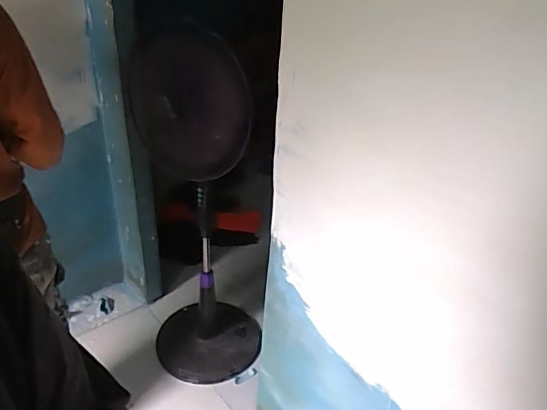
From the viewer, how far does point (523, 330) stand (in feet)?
2.464

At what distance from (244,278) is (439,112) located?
5.181 feet

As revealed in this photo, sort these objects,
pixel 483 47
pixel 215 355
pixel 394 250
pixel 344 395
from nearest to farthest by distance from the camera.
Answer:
pixel 483 47 → pixel 394 250 → pixel 344 395 → pixel 215 355

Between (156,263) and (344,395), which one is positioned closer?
(344,395)

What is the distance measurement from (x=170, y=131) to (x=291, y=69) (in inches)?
34.25

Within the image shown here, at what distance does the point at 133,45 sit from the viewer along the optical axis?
153.8 centimetres

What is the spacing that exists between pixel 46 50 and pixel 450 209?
4.434 feet

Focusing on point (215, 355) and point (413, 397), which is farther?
point (215, 355)

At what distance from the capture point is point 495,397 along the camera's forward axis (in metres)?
0.814

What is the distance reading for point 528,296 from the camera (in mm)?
730

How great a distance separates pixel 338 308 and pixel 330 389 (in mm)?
233

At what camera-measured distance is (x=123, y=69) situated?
5.275 ft

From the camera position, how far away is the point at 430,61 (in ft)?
2.186

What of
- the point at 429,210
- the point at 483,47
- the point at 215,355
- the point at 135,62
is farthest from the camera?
the point at 215,355

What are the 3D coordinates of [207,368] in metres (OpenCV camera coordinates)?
(-0.247, 0.610, 1.840)

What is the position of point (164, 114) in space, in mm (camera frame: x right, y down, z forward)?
(-361, -300, 1637)

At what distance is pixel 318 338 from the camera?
3.761ft

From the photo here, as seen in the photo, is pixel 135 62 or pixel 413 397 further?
pixel 135 62

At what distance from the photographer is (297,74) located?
891 mm

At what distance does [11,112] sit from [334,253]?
686 millimetres

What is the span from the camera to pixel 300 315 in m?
1.178

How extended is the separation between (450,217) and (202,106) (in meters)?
0.985

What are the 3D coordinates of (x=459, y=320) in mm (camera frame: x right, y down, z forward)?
(320, 199, 846)
